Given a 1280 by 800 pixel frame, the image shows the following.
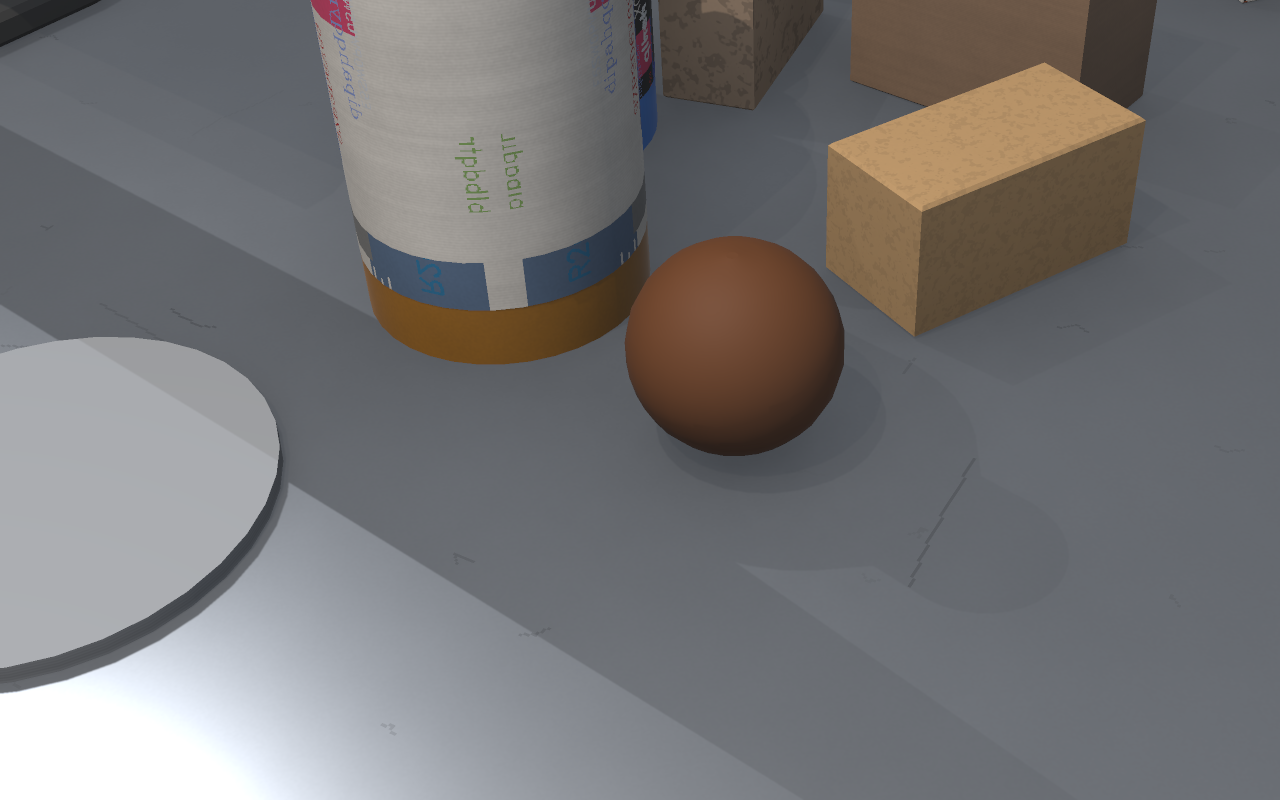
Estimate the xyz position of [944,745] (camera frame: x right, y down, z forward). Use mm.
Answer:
(51, 58, 281)

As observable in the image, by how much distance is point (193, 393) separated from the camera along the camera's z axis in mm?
360

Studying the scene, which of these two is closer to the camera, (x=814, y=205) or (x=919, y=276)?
(x=919, y=276)

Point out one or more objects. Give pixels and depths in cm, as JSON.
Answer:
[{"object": "box", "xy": [980, 195], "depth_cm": 35.2}]

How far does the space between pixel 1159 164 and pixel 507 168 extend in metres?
0.18

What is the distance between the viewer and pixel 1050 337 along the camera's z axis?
0.36 meters

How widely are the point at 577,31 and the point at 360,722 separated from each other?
139 millimetres

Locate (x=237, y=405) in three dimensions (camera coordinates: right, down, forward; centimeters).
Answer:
(-8.6, 0.1, 35.6)

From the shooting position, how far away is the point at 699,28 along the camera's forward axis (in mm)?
438

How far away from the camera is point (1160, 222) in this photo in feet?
1.30

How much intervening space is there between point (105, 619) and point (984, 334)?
19.3 centimetres

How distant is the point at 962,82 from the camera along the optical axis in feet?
1.41

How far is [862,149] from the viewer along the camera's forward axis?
14.34 inches

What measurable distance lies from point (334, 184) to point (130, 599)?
15.2 centimetres

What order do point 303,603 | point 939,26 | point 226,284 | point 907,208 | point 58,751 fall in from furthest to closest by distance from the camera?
point 939,26
point 226,284
point 907,208
point 303,603
point 58,751

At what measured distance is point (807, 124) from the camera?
44.1 centimetres

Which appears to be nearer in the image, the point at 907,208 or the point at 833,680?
the point at 833,680

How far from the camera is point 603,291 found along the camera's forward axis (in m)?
0.37
